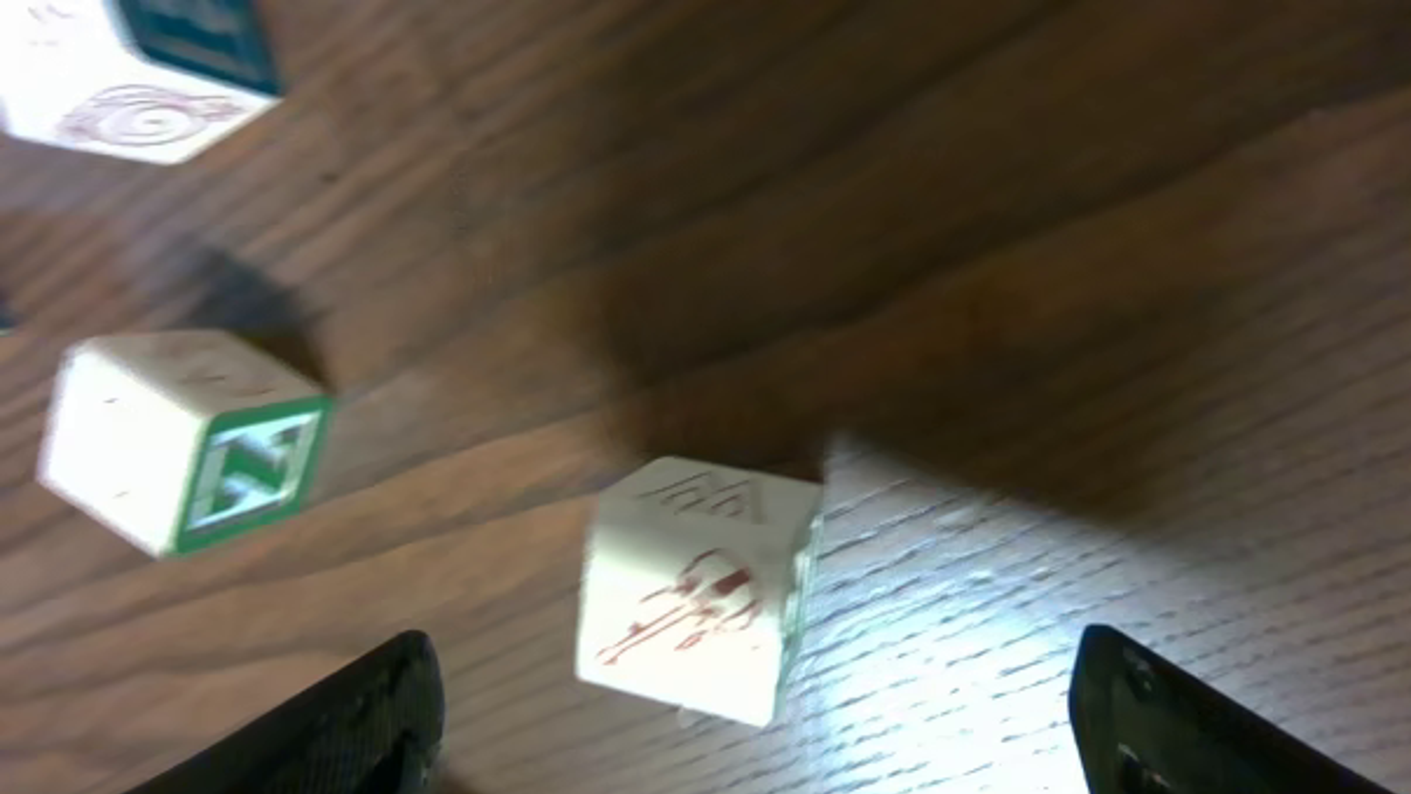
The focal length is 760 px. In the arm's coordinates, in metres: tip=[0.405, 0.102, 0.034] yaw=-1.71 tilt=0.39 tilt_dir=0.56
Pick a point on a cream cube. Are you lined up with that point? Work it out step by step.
Cream cube: at (698, 586)
Where the gripper would land: (766, 649)
Error right in the image ≈ -0.010 m
Error up in the image ≈ 0.009 m
Image right, in the arm's axes = (cos(yaw), sin(yaw)) = (cos(-1.71), sin(-1.71)) = (-0.139, -0.990)
Image up, in the arm's axes = (-sin(yaw), cos(yaw)) = (0.990, -0.139)
Move = error right × image right + error up × image up = -0.010 × (-0.139, -0.990) + 0.009 × (0.990, -0.139) = (0.010, 0.009) m
Target = tip + move = (0.405, 0.102) + (0.010, 0.009) = (0.415, 0.111) m
Length of the move = √(0.010² + 0.009²) = 0.013 m
Lined up (within 0.02 m)? 0.013 < 0.02, so yes
